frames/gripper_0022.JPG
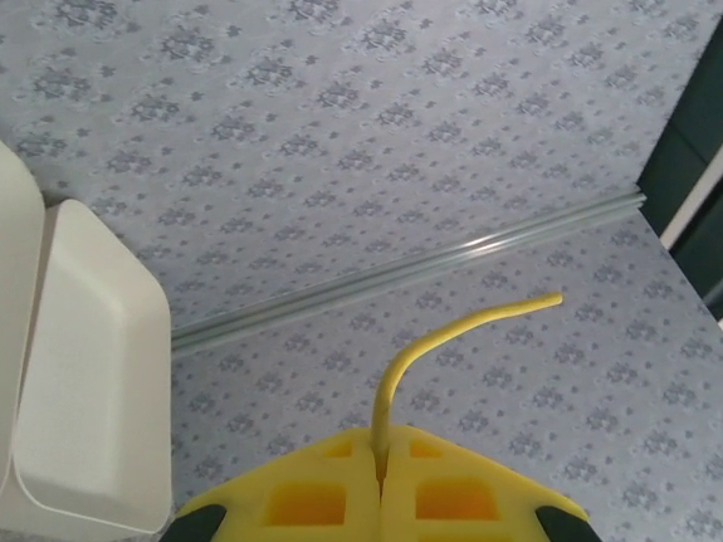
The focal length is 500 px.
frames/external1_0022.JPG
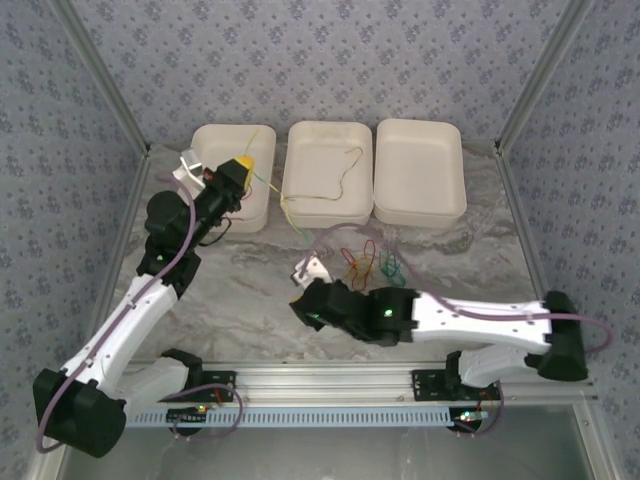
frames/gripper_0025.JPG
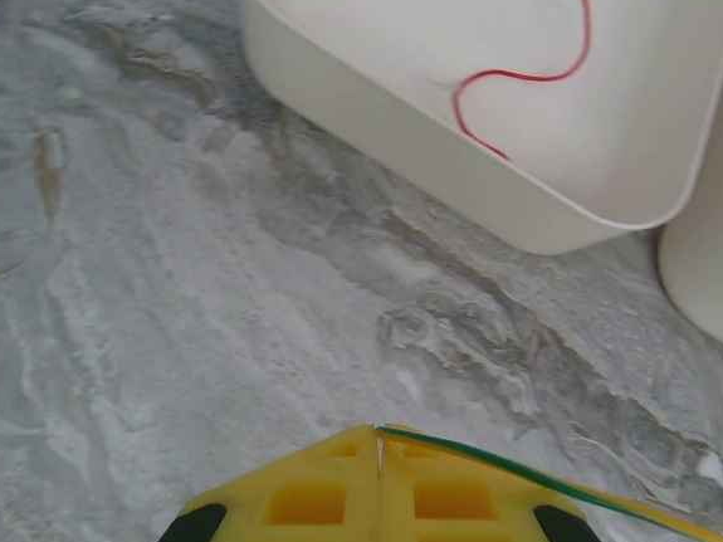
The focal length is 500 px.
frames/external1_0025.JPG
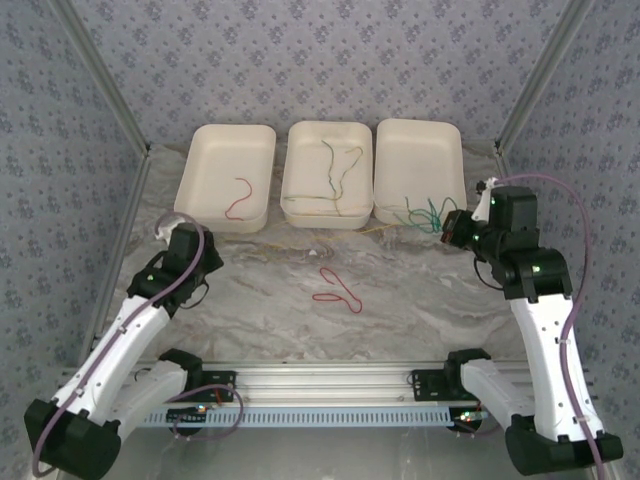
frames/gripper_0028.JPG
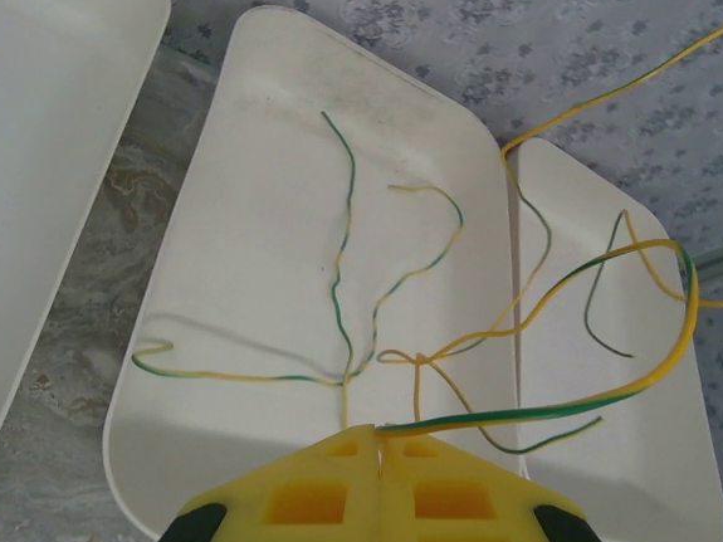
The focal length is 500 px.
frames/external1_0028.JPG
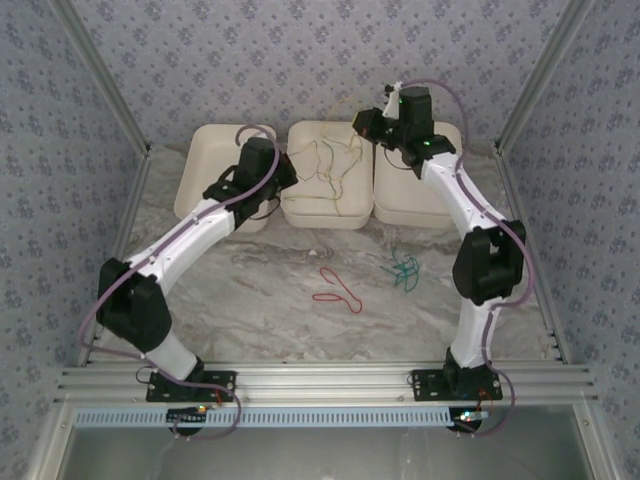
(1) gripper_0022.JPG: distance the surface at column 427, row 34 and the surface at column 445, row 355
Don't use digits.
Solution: Fifty-four centimetres
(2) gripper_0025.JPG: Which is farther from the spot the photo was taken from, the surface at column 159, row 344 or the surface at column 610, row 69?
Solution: The surface at column 610, row 69
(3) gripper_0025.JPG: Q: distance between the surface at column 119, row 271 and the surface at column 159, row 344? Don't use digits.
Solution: Four centimetres
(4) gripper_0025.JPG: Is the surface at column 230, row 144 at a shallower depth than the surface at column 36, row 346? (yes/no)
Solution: No
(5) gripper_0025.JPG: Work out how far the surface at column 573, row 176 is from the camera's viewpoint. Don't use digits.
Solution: Thirty-two centimetres
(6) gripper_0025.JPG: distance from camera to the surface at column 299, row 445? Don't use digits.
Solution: Twenty-four centimetres
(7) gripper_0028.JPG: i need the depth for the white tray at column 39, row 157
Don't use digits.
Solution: Thirty-one centimetres
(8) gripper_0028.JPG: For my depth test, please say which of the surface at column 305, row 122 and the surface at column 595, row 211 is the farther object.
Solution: The surface at column 595, row 211
